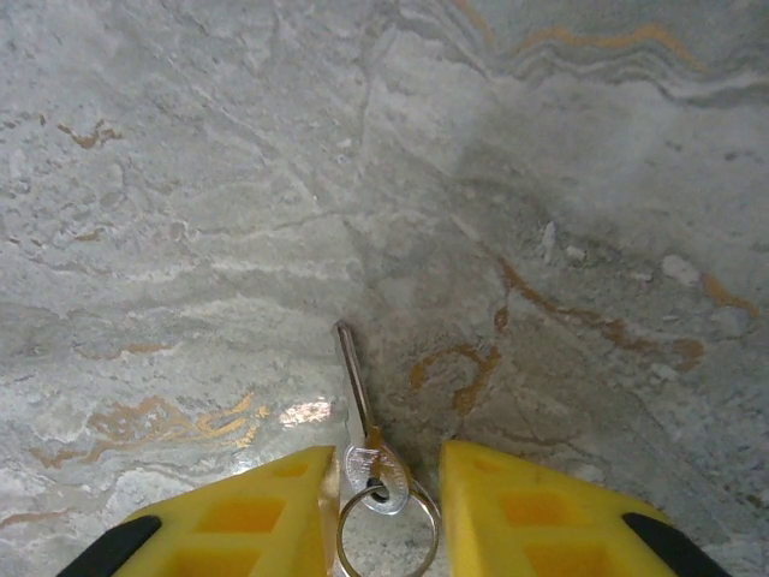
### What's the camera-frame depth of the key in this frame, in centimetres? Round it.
9 centimetres.

